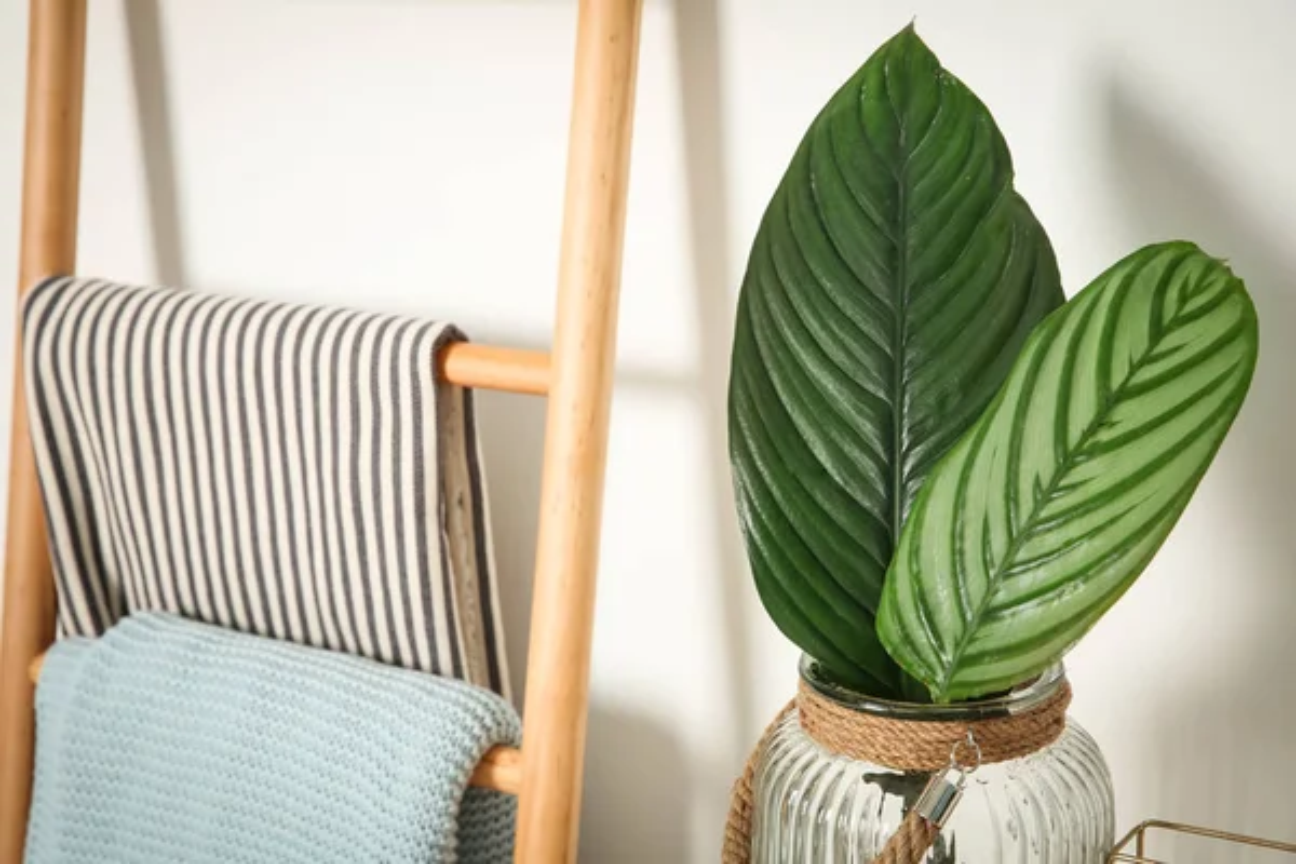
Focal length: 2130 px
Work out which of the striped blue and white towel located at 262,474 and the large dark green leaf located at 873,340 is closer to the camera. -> large dark green leaf
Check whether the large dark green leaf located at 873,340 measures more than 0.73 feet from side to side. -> no
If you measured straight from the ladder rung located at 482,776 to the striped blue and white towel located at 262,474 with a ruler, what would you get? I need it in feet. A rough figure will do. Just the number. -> 1
